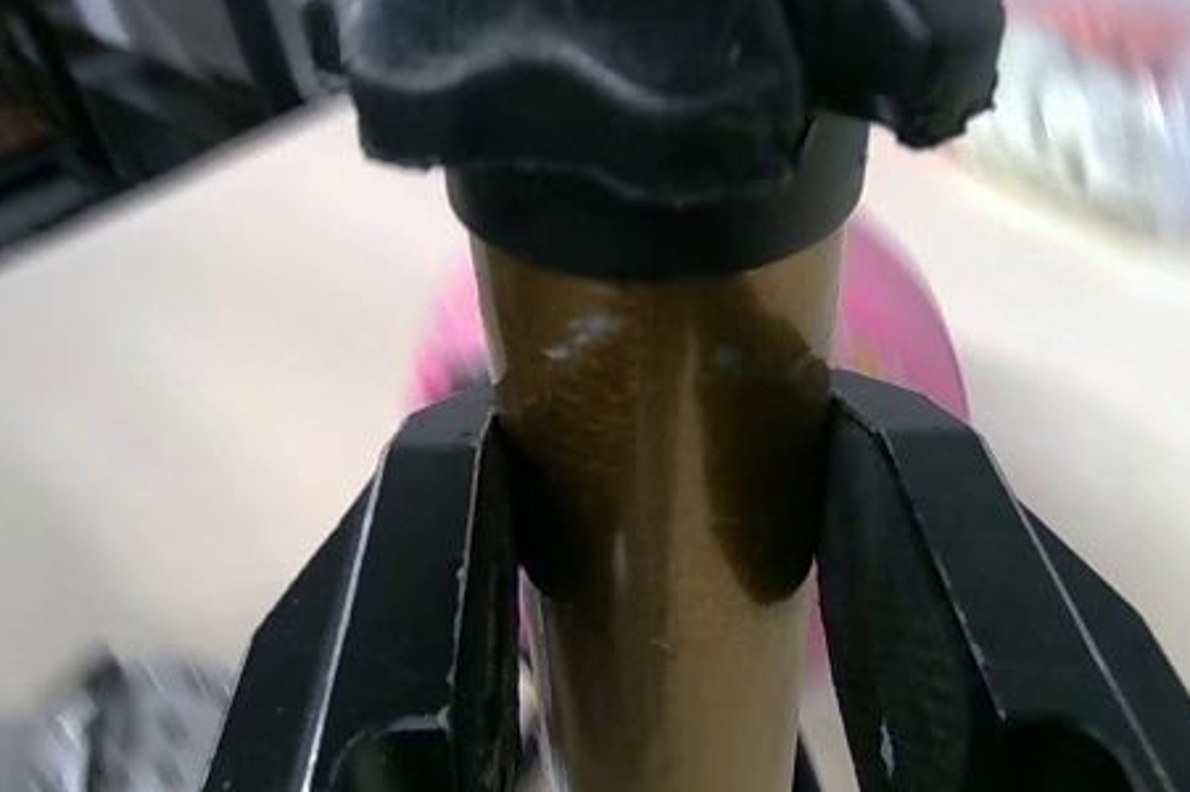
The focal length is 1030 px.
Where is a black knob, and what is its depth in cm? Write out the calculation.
Position in the image: (608, 17)
Edge pixels: (312, 42), (996, 42)
Size in the image = 996 - 312 = 684 px
True size ≈ 4.3 cm
Distance = focal length * true size / size in the image = 1030 * 4.3 / 684 = 6.5 cm
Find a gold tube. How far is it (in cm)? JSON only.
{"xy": [660, 402], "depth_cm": 7.4}
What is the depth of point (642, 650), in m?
0.091
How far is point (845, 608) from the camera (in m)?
0.082
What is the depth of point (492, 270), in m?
0.075
